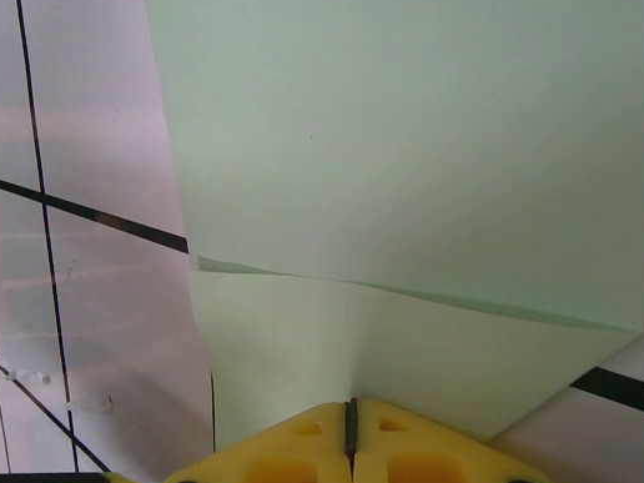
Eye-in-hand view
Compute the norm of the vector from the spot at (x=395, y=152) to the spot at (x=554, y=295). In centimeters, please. 3.2cm
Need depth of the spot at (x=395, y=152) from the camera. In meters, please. 0.079m
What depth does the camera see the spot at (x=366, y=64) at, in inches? 3.1in
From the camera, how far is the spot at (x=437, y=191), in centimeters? 7.5cm
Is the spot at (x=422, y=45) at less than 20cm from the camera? yes
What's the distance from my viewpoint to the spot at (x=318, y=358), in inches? 3.9in
